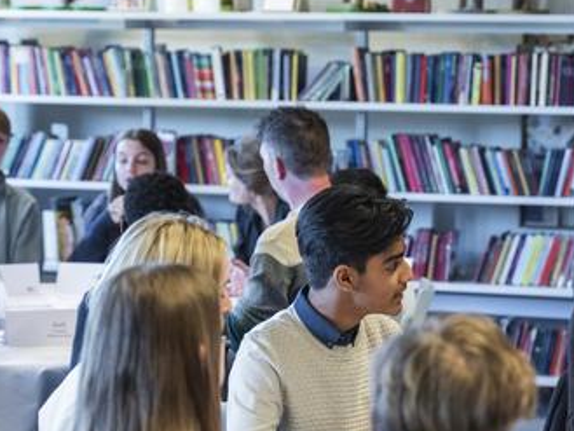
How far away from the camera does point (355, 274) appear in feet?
11.2

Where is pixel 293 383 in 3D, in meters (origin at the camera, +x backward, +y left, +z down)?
(-3.41, -0.01, 0.34)

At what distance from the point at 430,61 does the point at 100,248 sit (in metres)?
2.12

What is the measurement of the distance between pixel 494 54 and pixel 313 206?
4477 mm

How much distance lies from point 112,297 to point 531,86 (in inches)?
215

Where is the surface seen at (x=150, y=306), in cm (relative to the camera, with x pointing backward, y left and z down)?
(-237, 19, 13)

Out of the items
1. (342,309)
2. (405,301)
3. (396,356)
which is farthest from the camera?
(405,301)

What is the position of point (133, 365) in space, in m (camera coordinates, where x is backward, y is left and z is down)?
(-2.36, 0.22, 0.21)

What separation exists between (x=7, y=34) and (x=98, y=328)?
6.67 metres

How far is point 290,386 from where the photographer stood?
3.41m

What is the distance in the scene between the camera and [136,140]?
6.46m

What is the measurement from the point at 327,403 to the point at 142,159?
3159 millimetres

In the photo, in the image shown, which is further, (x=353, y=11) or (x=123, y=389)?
(x=353, y=11)

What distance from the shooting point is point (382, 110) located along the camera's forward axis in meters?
7.91

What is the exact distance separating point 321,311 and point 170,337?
1.12 meters

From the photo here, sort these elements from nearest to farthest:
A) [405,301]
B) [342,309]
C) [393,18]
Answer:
[342,309], [405,301], [393,18]

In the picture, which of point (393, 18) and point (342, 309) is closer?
point (342, 309)

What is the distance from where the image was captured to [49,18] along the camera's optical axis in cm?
833

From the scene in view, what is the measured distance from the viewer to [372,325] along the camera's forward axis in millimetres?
3617

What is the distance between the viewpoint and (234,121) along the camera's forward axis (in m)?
8.44

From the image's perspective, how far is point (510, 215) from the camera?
806cm

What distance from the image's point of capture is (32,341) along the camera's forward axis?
5.25m
